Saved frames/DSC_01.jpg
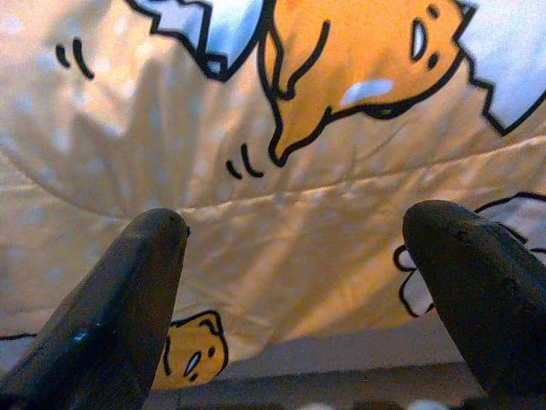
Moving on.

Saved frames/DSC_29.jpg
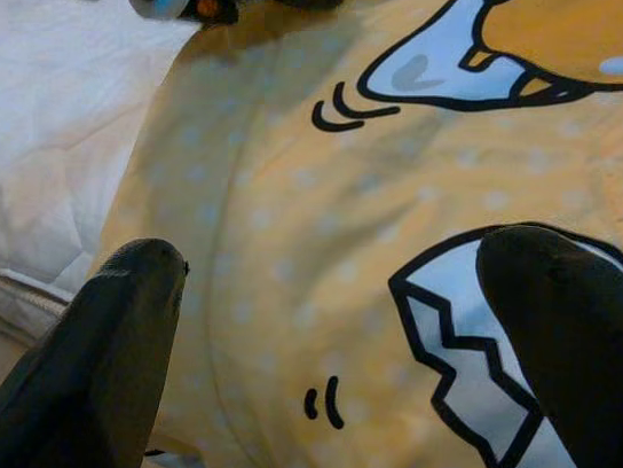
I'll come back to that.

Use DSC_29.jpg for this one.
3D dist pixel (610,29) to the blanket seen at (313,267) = 19.7 cm
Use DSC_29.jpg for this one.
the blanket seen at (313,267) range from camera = 21.6 cm
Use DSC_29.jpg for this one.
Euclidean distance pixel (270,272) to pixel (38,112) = 35.0 cm
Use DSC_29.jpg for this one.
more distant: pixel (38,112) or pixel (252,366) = pixel (38,112)
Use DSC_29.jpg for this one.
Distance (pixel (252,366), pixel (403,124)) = 14.0 cm
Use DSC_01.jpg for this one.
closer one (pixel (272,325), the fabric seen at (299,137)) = the fabric seen at (299,137)
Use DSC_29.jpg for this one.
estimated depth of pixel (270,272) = 22.2 cm
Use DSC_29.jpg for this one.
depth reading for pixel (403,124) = 23.4 cm
